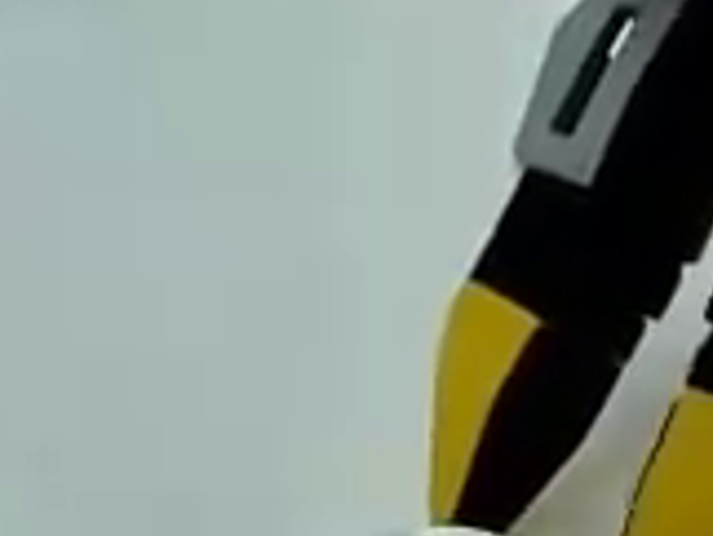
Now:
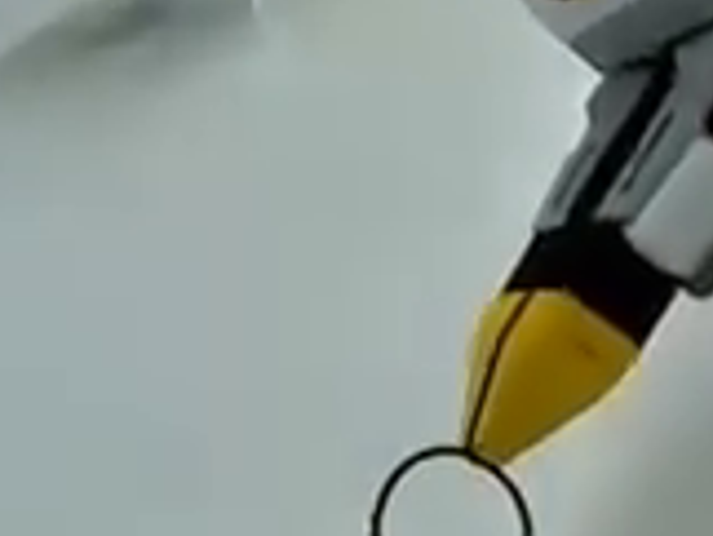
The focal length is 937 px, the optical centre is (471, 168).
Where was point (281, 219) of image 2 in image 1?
[201, 43]
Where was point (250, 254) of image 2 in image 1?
[150, 76]
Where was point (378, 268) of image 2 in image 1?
[308, 94]
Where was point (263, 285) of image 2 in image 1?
[154, 108]
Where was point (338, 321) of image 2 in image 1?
[239, 150]
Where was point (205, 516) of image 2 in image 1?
out of view
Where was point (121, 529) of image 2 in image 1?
out of view
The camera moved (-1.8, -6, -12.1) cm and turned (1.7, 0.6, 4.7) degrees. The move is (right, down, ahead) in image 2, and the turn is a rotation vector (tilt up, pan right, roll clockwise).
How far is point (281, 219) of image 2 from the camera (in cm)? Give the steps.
Same point in image 1: (201, 43)
Lens distortion: too large to triangulate
Estimated depth ≈ 50.9 cm
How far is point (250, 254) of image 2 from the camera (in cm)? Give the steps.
Same point in image 1: (150, 76)
Lens distortion: too large to triangulate
Estimated depth ≈ 47.6 cm
